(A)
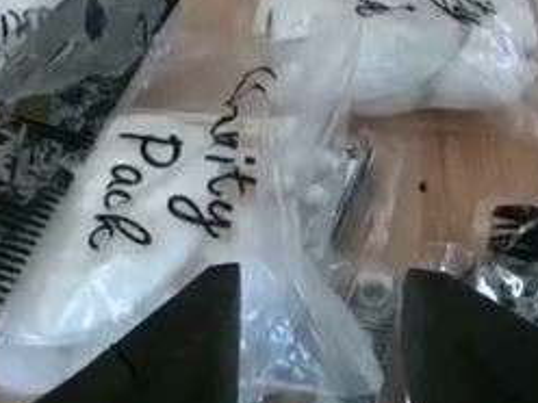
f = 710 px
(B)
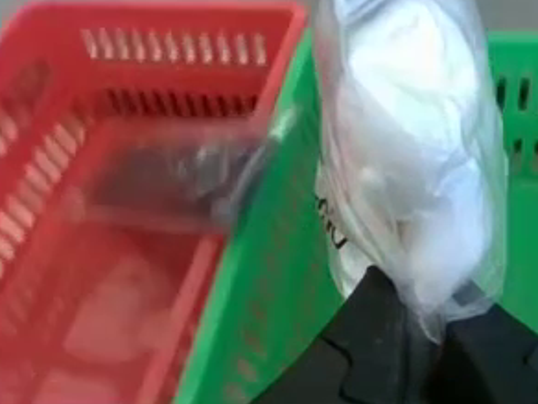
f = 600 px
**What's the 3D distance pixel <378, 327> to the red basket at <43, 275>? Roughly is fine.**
It comes to 181mm.

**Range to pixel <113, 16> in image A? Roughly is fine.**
Roughly 179mm from the viewpoint.

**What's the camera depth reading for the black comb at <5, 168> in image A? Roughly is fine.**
Roughly 146mm from the viewpoint.

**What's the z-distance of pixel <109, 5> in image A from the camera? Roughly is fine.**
The camera is 181mm from pixel <109, 5> in image A.

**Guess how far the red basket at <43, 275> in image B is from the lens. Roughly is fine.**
Roughly 231mm from the viewpoint.

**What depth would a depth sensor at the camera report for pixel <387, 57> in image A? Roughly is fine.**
Roughly 188mm.

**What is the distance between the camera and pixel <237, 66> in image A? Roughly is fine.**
The camera is 205mm from pixel <237, 66> in image A.

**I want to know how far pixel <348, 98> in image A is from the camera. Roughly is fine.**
I'd estimate 182mm.

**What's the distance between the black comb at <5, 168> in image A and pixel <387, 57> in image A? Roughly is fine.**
Close to 102mm.

